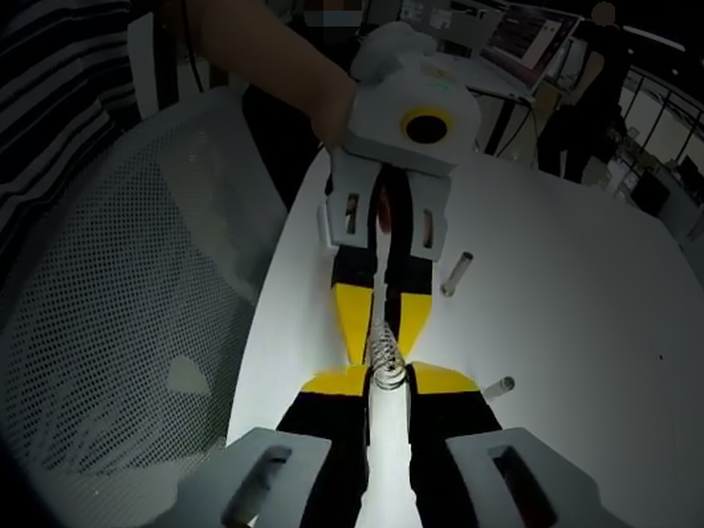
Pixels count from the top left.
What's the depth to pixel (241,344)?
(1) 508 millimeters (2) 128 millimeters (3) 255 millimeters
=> (3) 255 millimeters
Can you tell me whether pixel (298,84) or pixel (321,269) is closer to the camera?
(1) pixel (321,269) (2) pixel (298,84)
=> (2) pixel (298,84)
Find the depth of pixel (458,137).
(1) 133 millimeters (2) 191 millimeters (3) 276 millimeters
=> (1) 133 millimeters
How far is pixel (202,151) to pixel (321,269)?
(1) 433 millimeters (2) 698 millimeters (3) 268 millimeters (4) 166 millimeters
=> (4) 166 millimeters
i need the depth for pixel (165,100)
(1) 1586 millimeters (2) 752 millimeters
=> (1) 1586 millimeters
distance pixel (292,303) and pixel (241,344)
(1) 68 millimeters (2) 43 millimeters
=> (1) 68 millimeters
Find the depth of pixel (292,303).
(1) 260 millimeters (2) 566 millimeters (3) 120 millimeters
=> (1) 260 millimeters
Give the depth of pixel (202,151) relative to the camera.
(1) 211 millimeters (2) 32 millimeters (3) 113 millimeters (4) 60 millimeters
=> (1) 211 millimeters
